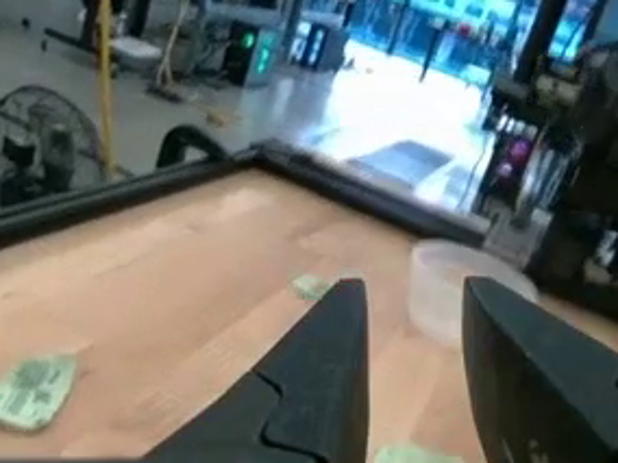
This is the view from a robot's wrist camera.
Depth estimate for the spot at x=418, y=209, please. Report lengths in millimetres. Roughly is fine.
834
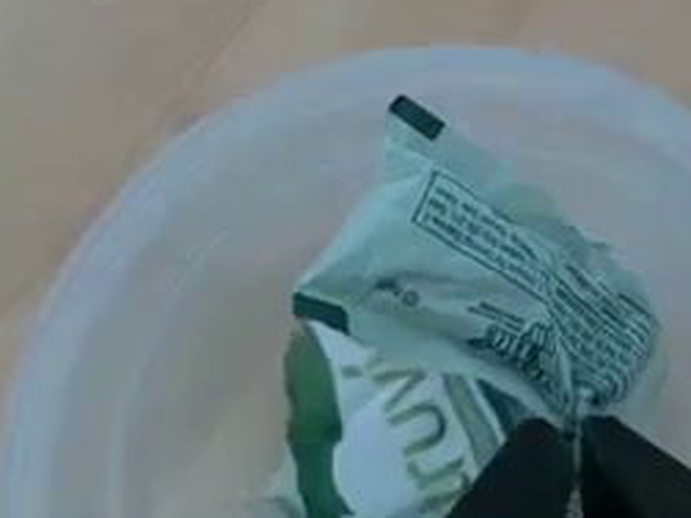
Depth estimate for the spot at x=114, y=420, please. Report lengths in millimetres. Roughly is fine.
128
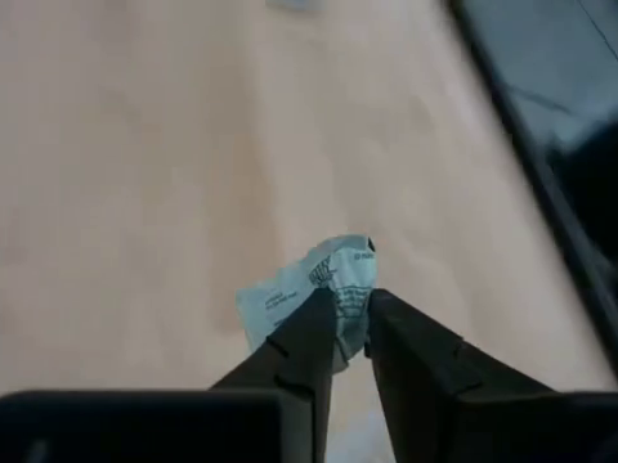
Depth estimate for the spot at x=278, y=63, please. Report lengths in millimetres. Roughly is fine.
312
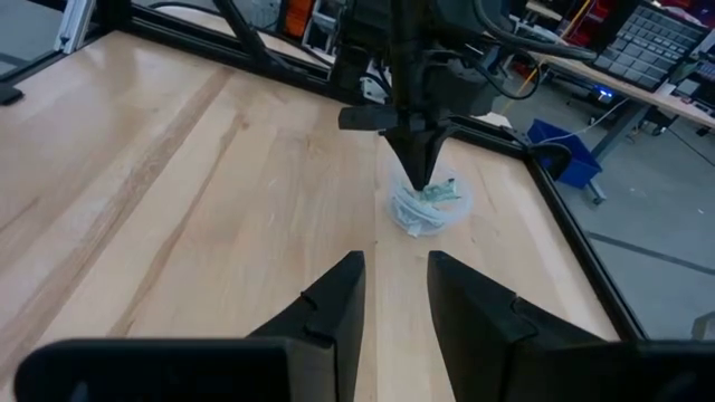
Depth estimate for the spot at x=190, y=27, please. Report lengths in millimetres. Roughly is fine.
577
